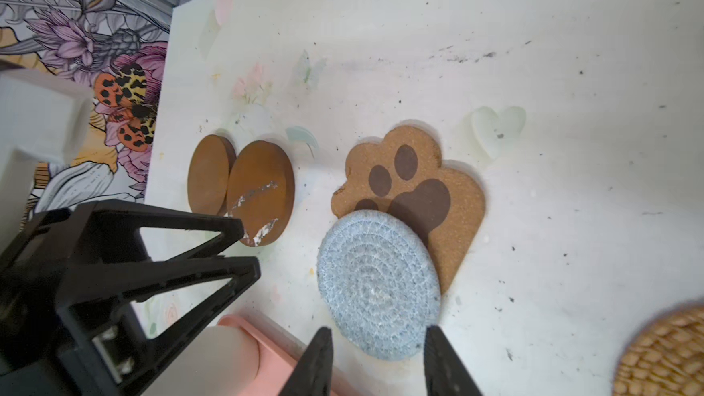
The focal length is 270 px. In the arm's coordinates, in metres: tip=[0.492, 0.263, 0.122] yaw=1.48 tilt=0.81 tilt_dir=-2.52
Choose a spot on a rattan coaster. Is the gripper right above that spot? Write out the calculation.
Rattan coaster: at (694, 366)
Spot straight below the gripper: (462, 283)
Gap right in the picture ≈ 0.103 m
Gap up in the picture ≈ -0.021 m
Picture right, in the arm's axes = (cos(yaw), sin(yaw)) = (cos(1.48), sin(1.48)) = (0.091, 0.996)
Picture up, in the arm's axes = (-sin(yaw), cos(yaw)) = (-0.996, 0.091)
Move = gap right × picture right + gap up × picture up = 0.103 × (0.091, 0.996) + (-0.021) × (-0.996, 0.091) = (0.030, 0.101) m
New position = tip + move = (0.492, 0.263) + (0.030, 0.101) = (0.522, 0.364) m
Distance to move = √(0.030² + 0.101²) = 0.105 m
Lined up (within 0.02 m)? 0.105 ≥ 0.02, so no
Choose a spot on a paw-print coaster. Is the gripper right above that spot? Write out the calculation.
Paw-print coaster: at (399, 182)
Spot straight below the gripper: (462, 283)
Gap right in the picture ≈ -0.043 m
Gap up in the picture ≈ 0.066 m
Picture right, in the arm's axes = (cos(yaw), sin(yaw)) = (cos(1.48), sin(1.48)) = (0.091, 0.996)
Picture up, in the arm's axes = (-sin(yaw), cos(yaw)) = (-0.996, 0.091)
Move = gap right × picture right + gap up × picture up = -0.043 × (0.091, 0.996) + 0.066 × (-0.996, 0.091) = (-0.070, -0.037) m
New position = tip + move = (0.492, 0.263) + (-0.070, -0.037) = (0.422, 0.226) m
Distance to move = √((-0.070)² + (-0.037)²) = 0.079 m
Lined up (within 0.02 m)? 0.079 ≥ 0.02, so no
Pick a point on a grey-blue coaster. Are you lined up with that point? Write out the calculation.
Grey-blue coaster: at (378, 279)
Spot straight below the gripper: (462, 283)
Gap right in the picture ≈ -0.058 m
Gap up in the picture ≈ -0.001 m
Picture right, in the arm's axes = (cos(yaw), sin(yaw)) = (cos(1.48), sin(1.48)) = (0.091, 0.996)
Picture up, in the arm's axes = (-sin(yaw), cos(yaw)) = (-0.996, 0.091)
Move = gap right × picture right + gap up × picture up = -0.058 × (0.091, 0.996) + (-0.001) × (-0.996, 0.091) = (-0.004, -0.058) m
New position = tip + move = (0.492, 0.263) + (-0.004, -0.058) = (0.488, 0.205) m
Distance to move = √((-0.004)² + (-0.058)²) = 0.058 m
Lined up (within 0.02 m)? 0.058 ≥ 0.02, so no
